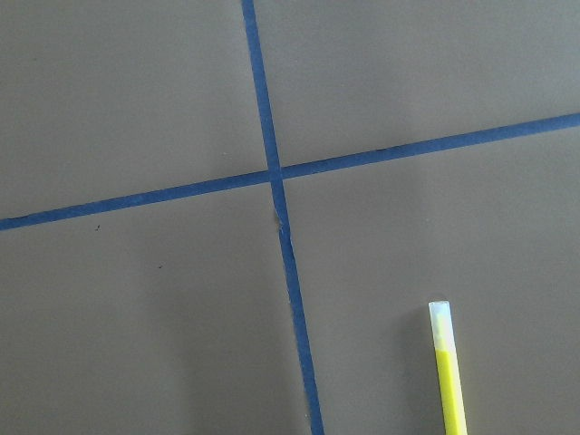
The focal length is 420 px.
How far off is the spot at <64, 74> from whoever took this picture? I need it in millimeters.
About 366 mm

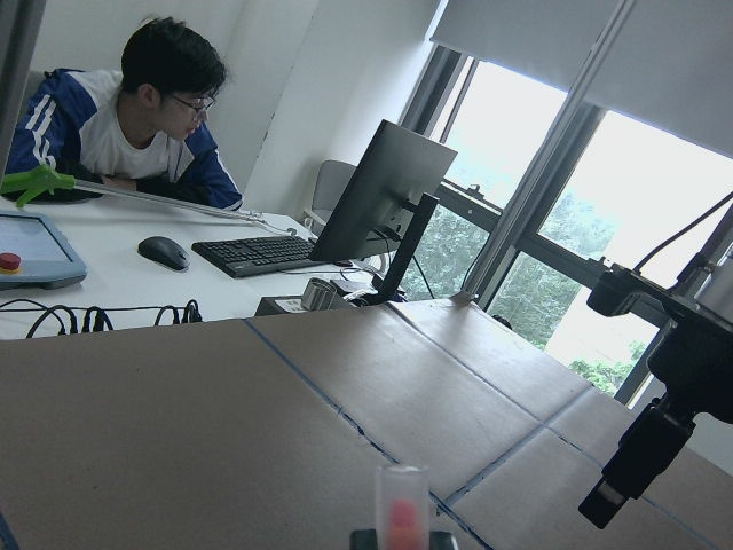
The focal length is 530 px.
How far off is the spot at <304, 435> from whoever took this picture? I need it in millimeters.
About 629 mm

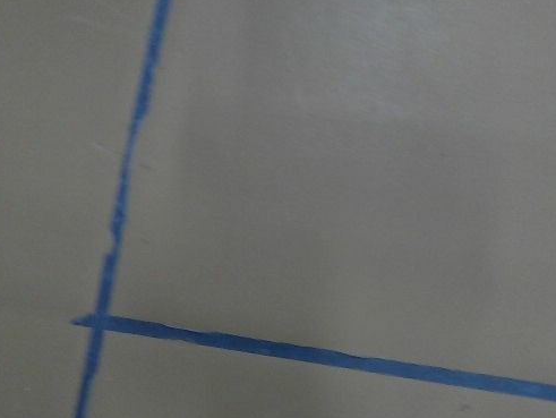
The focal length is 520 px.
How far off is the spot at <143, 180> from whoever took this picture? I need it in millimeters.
About 357 mm

